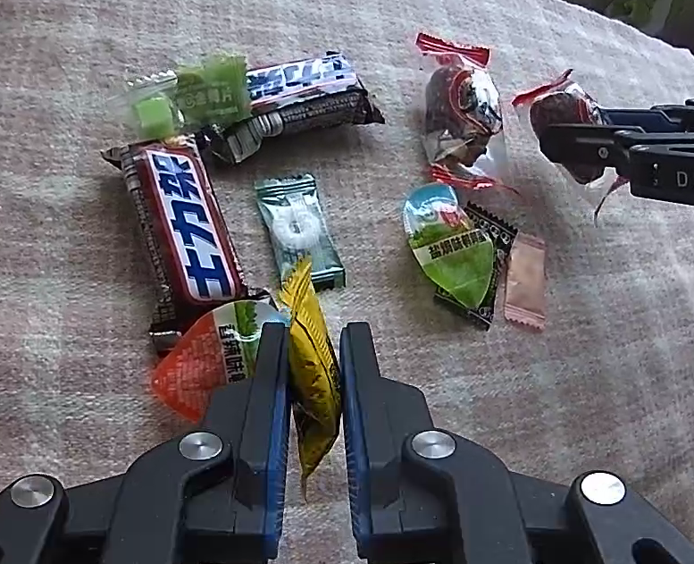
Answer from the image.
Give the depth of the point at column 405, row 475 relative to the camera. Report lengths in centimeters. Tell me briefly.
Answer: Along the camera's viewing axis, the point at column 405, row 475 is 8.2 centimeters out.
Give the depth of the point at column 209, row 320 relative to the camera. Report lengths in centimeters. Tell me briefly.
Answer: Along the camera's viewing axis, the point at column 209, row 320 is 16.1 centimeters out.
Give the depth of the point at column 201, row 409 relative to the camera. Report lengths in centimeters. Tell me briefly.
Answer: Along the camera's viewing axis, the point at column 201, row 409 is 15.8 centimeters out.
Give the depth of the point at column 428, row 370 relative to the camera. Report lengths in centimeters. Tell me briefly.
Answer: Along the camera's viewing axis, the point at column 428, row 370 is 20.8 centimeters out.
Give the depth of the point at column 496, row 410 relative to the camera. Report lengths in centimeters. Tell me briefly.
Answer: Along the camera's viewing axis, the point at column 496, row 410 is 21.4 centimeters out.
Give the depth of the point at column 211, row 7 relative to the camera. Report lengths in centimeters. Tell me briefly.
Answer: Along the camera's viewing axis, the point at column 211, row 7 is 23.1 centimeters out.
